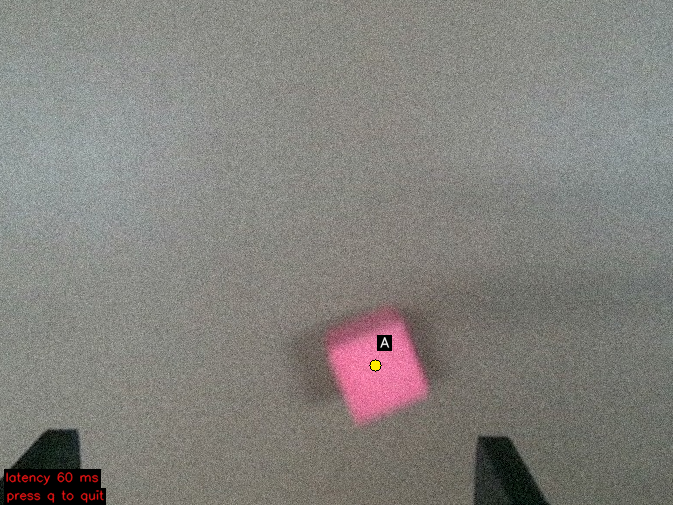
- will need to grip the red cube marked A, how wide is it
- 6.3cm
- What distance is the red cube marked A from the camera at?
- 50.0cm
